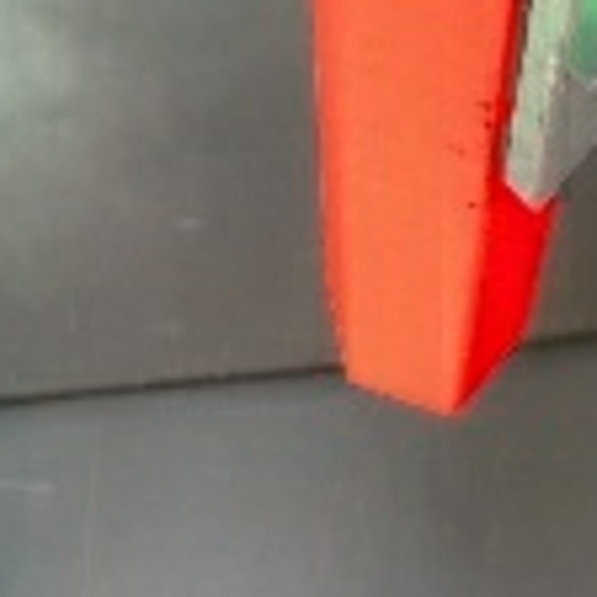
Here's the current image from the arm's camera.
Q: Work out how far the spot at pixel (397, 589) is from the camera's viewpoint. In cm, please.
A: Depth: 32.4cm.
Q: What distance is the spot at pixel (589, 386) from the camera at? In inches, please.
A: Maybe 13.7in.
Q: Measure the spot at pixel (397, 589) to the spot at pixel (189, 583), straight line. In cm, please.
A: I get 8.0cm.
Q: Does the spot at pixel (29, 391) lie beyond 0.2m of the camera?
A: yep
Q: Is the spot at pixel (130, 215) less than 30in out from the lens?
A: yep
